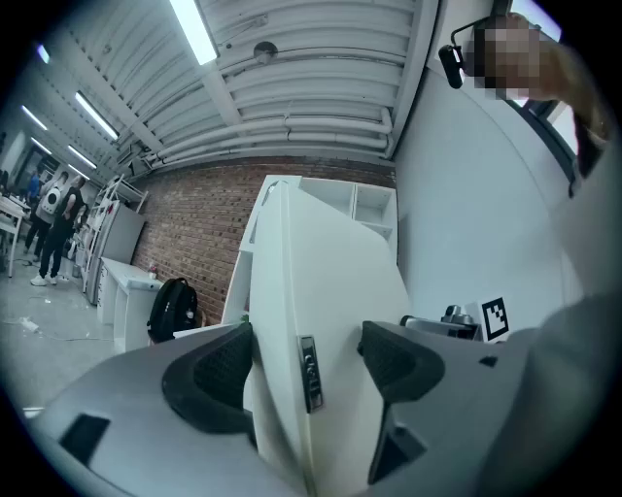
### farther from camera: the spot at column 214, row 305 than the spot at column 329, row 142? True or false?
False

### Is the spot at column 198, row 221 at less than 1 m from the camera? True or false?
False

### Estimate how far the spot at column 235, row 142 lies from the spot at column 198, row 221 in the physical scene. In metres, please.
~1.06 m

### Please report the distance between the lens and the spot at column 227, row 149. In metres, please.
~1.58 m

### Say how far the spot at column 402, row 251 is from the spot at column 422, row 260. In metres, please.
~0.28 m

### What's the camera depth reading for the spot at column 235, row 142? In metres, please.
~1.44 m

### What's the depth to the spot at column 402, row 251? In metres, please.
~1.07 m

